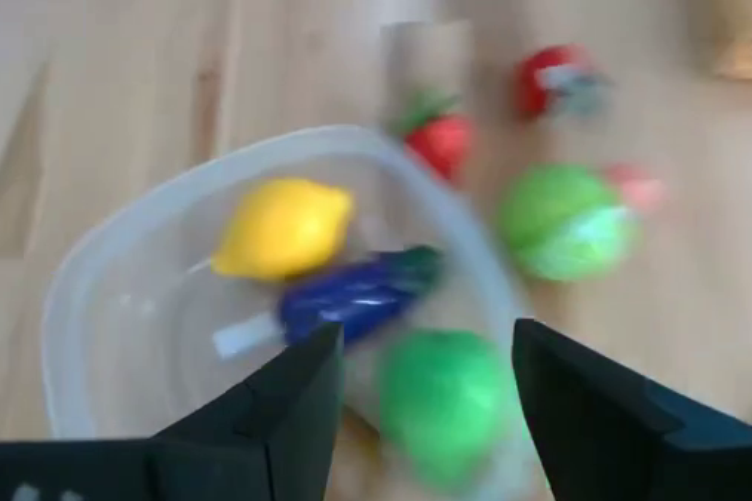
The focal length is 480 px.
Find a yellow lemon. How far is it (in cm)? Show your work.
Pixel: (285, 233)
Opposite edges: (231, 218), (340, 247)
Apparent span = √((340 − 231)² + (247 − 218)²) = 113 px
Physical span ≈ 4.6 cm
Distance from the camera = focal length × physical span ÷ apparent span = 480 × 4.6 ÷ 113 = 19.5 cm
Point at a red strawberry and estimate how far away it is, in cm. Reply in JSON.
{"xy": [441, 138], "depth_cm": 21.0}
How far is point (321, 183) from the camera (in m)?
0.235
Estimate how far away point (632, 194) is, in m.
0.203
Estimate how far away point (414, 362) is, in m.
0.171
